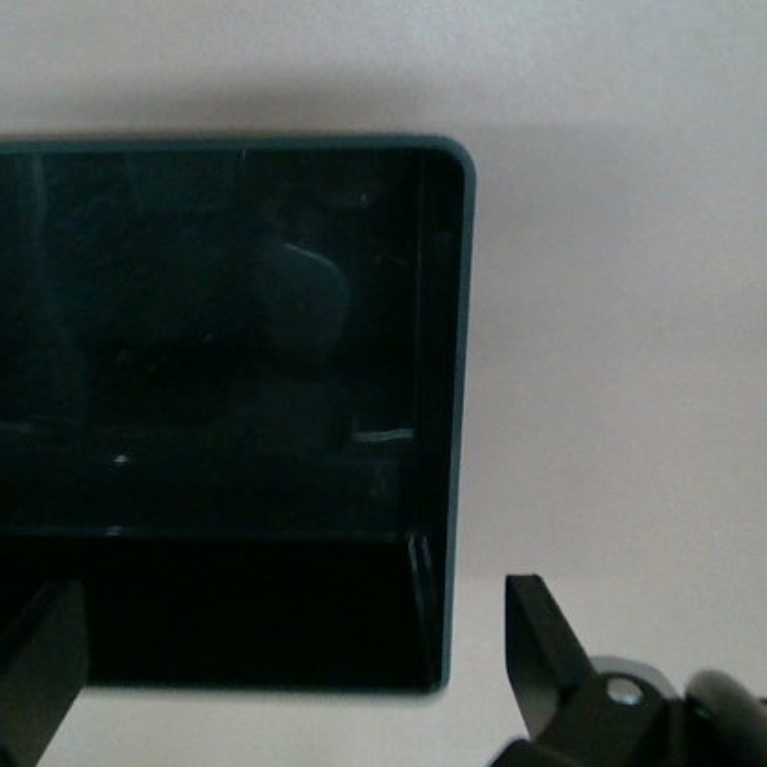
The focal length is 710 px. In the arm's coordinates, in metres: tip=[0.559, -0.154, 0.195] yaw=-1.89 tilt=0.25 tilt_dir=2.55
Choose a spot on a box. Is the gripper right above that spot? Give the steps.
Box: at (151, 372)
Going straight down, the gripper lands at: (345, 305)
Offset right in the image ≈ -0.102 m
Offset up in the image ≈ -0.037 m
Image right, in the arm's axes = (cos(yaw), sin(yaw)) = (cos(-1.89), sin(-1.89)) = (-0.314, -0.949)
Image up, in the arm's axes = (-sin(yaw), cos(yaw)) = (0.949, -0.314)
Move = offset right · image right + offset up · image up = -0.102 · (-0.314, -0.949) + (-0.037) · (0.949, -0.314) = (-0.003, 0.108) m
Goal = tip + move = (0.559, -0.154) + (-0.003, 0.108) = (0.556, -0.046) m
Length of the move = √((-0.003)² + 0.108²) = 0.108 m
Lined up (within 0.02 m)? 0.108 ≥ 0.02, so no
